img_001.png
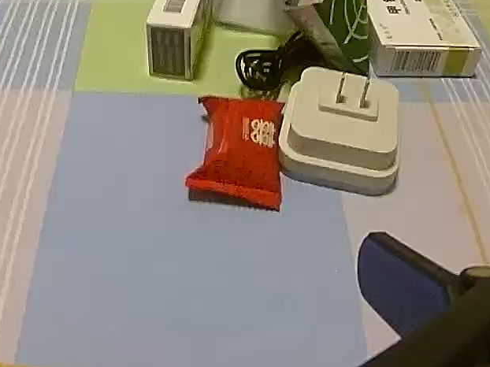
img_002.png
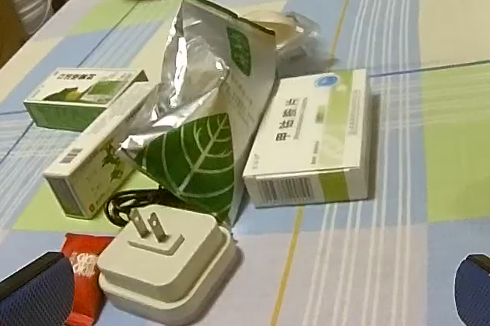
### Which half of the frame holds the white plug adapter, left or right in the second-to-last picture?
Right

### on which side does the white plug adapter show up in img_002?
Left

